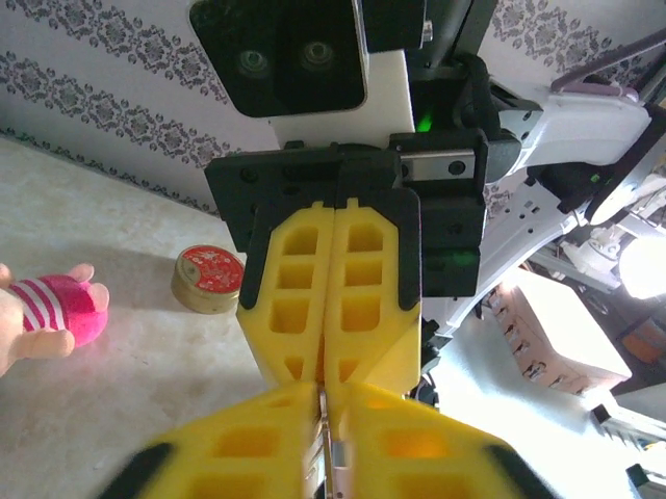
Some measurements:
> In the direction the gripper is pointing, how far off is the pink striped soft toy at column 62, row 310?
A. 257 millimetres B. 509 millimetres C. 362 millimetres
A
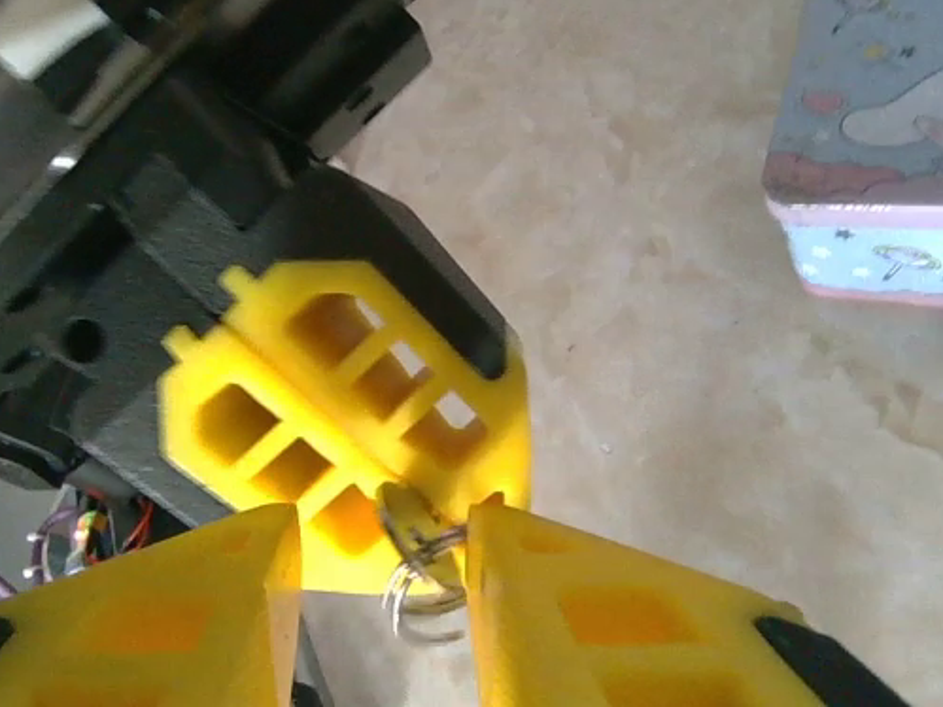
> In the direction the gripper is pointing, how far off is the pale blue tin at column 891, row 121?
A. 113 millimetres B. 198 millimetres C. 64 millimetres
B
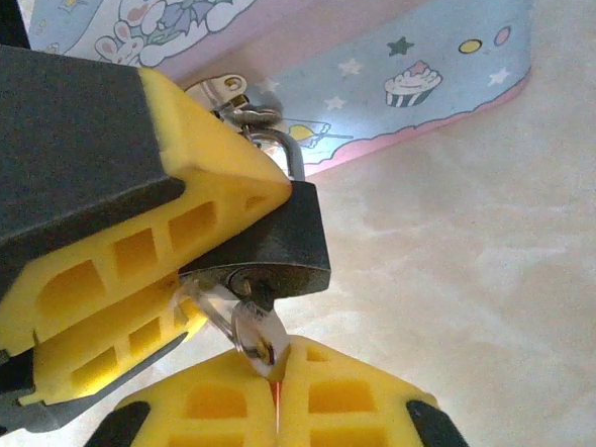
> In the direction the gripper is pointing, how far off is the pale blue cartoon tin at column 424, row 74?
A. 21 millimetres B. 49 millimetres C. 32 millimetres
B
